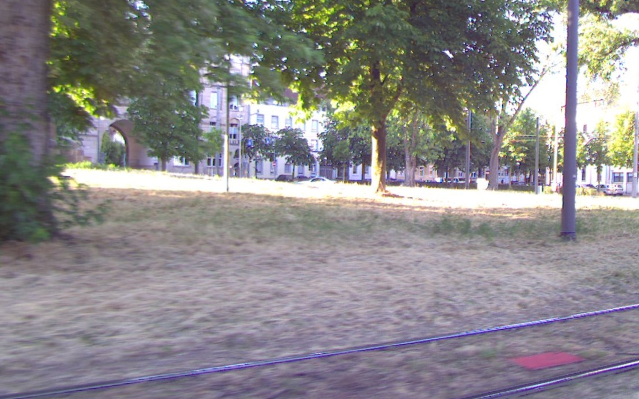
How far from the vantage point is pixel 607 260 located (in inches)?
364

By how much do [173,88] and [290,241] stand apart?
290 cm

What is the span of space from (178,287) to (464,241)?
5.20 m

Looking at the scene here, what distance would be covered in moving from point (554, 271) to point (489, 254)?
1.21 metres

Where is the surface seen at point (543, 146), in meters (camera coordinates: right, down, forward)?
(28.62, -6.55, 72.55)

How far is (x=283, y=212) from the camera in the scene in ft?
44.9

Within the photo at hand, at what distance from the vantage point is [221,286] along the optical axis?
6.97 m

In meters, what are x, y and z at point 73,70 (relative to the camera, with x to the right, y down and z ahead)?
(-5.28, -2.75, 14.18)

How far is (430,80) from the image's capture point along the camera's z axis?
17233 mm

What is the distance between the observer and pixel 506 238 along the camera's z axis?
11.0 metres

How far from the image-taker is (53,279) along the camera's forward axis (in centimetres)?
702

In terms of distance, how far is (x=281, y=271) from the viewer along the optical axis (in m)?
7.57

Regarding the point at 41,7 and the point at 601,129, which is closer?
the point at 41,7

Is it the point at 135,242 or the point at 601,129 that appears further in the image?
the point at 601,129

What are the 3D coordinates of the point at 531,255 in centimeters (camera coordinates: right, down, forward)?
(349, 90, 936)

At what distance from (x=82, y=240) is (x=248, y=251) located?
216 cm

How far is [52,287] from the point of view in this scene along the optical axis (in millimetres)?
6752

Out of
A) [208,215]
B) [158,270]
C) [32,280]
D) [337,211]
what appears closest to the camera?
[32,280]

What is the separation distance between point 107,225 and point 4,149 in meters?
2.62

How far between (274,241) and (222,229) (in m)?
1.28

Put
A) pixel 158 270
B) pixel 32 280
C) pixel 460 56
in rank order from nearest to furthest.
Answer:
pixel 32 280 < pixel 158 270 < pixel 460 56

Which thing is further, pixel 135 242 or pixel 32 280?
pixel 135 242

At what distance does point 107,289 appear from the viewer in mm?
6667
